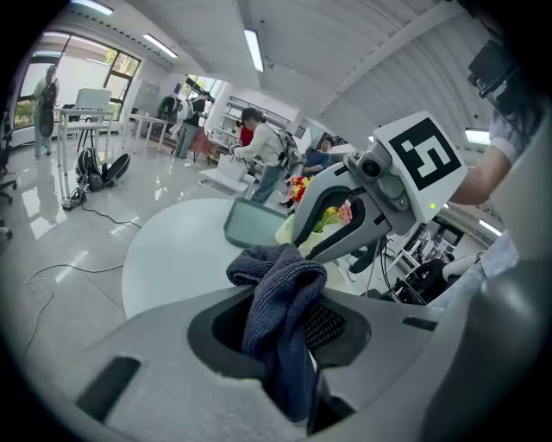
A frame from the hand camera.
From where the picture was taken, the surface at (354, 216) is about 13.2 cm away.
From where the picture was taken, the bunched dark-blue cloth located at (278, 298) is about 7.8 cm away.
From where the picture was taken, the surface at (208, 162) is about 300.4 cm away.
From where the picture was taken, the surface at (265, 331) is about 7.0 cm away.
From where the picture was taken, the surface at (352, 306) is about 6.3 cm away.
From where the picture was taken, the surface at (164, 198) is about 119.3 cm away.
